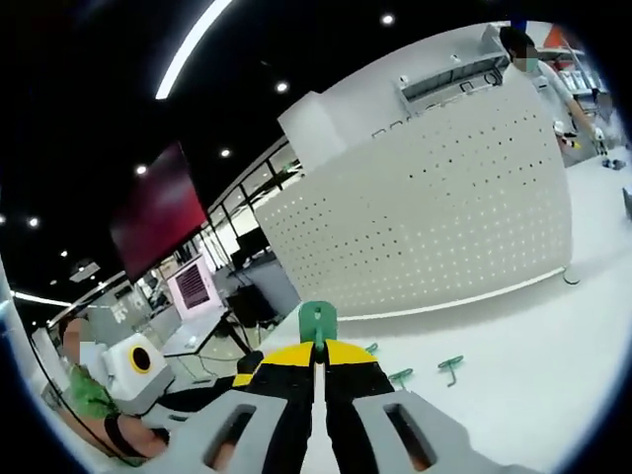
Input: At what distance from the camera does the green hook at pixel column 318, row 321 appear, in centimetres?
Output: 13.1 centimetres.
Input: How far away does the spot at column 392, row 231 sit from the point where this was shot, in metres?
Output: 0.382 metres.
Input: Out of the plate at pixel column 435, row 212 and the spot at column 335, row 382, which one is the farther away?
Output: The plate at pixel column 435, row 212.
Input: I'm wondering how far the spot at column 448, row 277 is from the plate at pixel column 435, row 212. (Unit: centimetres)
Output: 13.7 centimetres.
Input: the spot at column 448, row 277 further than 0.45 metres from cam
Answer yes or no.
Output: No.
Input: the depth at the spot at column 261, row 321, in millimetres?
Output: 2540 millimetres.
